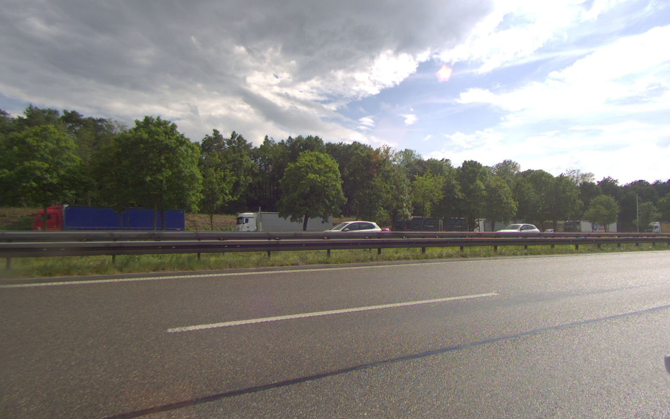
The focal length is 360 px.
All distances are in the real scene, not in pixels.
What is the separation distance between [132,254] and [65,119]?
80.9 m

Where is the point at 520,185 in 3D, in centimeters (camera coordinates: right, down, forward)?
(3430, -417, 6629)

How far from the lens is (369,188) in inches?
1805

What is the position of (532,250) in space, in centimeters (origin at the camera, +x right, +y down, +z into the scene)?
(851, 170, 1542)

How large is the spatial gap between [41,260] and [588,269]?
1455 centimetres

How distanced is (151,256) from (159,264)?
4.72ft

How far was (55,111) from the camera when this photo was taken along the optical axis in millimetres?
75540

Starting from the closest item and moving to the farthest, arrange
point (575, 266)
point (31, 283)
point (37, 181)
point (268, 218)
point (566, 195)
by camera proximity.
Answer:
point (31, 283) → point (575, 266) → point (37, 181) → point (268, 218) → point (566, 195)

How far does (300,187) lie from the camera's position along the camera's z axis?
3983 centimetres

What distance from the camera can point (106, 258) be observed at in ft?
29.0

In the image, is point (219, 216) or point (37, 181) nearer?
point (37, 181)

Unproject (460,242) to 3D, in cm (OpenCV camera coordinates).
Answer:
(493, 125, 1408)

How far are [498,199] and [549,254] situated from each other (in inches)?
1762

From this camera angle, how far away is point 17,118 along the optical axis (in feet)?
219

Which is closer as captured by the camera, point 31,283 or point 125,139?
point 31,283

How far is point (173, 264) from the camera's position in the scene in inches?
354

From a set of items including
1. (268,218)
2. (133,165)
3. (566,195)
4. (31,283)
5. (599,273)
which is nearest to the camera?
(31,283)

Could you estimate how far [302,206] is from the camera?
40.4 metres

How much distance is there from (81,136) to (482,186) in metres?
63.2

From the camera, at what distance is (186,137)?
33.7 m

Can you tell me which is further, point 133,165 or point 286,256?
point 133,165

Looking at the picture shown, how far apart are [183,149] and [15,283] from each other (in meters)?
29.0

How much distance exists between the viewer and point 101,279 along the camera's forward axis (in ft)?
24.2
